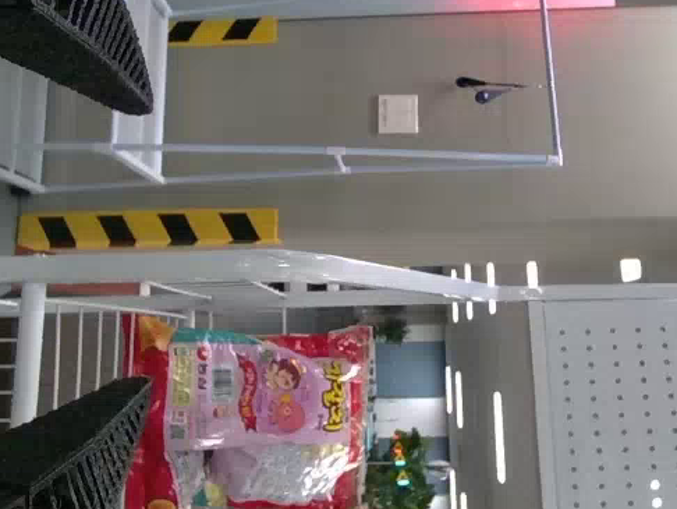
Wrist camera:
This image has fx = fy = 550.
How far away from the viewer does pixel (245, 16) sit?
1.73 m.
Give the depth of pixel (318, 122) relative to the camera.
1.65 m.
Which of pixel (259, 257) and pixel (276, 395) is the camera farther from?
Pixel (276, 395).
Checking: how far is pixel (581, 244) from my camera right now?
1.81 m.
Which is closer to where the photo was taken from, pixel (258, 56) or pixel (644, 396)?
Pixel (644, 396).
